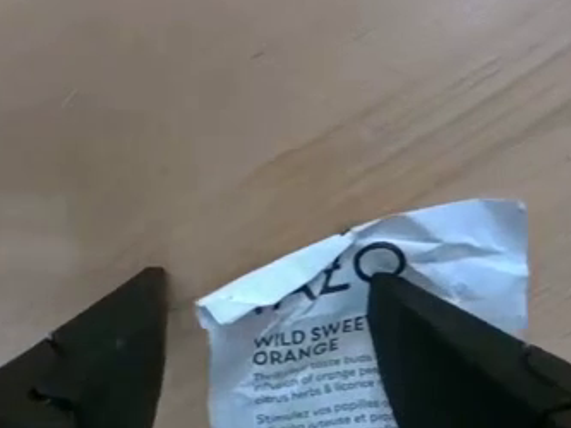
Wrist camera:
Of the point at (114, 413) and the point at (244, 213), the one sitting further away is the point at (244, 213).
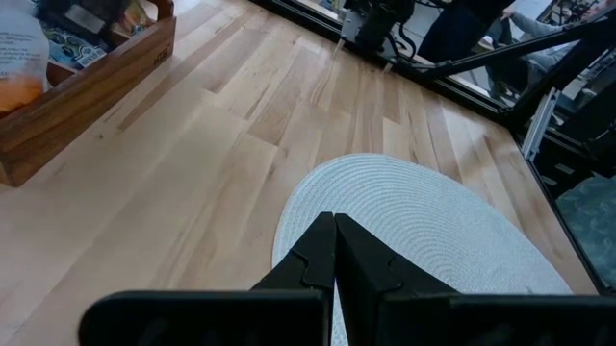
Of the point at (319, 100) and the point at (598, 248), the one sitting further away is the point at (598, 248).
